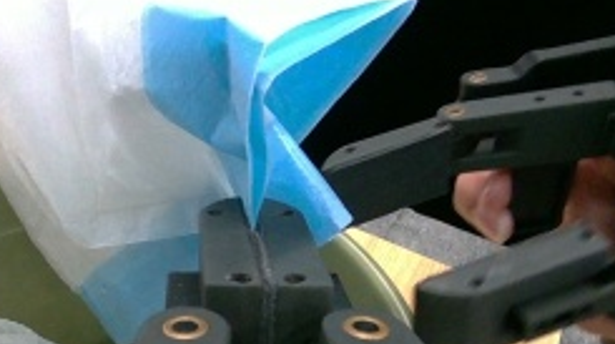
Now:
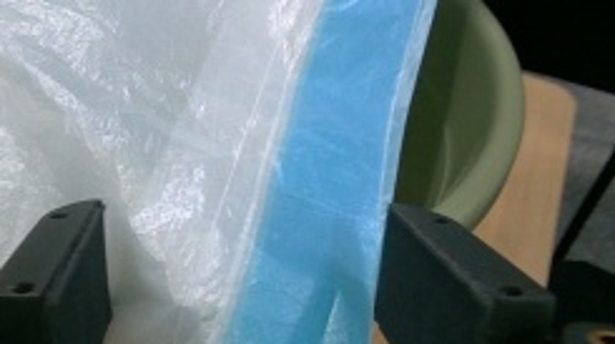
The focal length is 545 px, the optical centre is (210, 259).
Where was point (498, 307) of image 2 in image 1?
on the gripper
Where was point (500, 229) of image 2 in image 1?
out of view
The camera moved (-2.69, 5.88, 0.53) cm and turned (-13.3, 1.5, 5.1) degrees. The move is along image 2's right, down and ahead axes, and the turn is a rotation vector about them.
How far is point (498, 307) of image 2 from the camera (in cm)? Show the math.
Match in image 1: it moves with the camera, so can't triangulate
Depth ≈ 7.2 cm
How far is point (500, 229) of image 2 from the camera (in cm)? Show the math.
Match in image 1: out of view, so can't triangulate
Depth ≈ 39.0 cm
